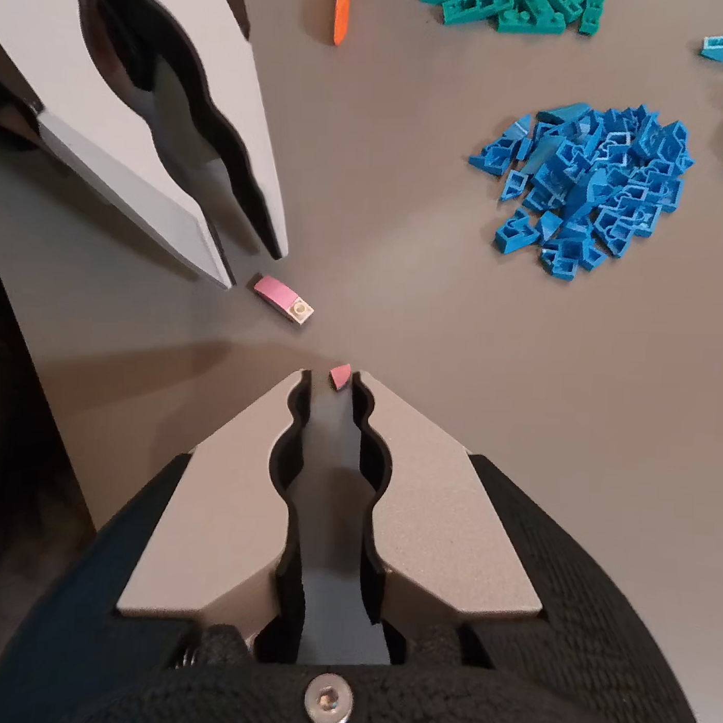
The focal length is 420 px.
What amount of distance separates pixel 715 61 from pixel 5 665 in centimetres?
34.2

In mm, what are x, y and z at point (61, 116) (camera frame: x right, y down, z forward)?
(-80, -63, 113)

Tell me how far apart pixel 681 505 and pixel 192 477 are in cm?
16.7

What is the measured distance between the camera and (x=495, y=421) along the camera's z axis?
0.515 ft

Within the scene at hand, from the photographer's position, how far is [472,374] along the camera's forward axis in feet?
0.536

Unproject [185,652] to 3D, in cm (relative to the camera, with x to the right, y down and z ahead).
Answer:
(-2.6, 4.3, 5.4)

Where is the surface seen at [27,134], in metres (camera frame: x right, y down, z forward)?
(-0.109, -0.072, 0.138)

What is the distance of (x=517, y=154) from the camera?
19.6cm

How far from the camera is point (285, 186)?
0.188 metres

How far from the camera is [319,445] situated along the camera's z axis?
14.7cm

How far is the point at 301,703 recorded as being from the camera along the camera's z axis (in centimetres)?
4.5

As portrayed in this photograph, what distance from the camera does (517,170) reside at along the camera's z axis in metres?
0.202

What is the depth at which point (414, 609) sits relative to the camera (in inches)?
2.54

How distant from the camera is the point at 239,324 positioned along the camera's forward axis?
0.531ft
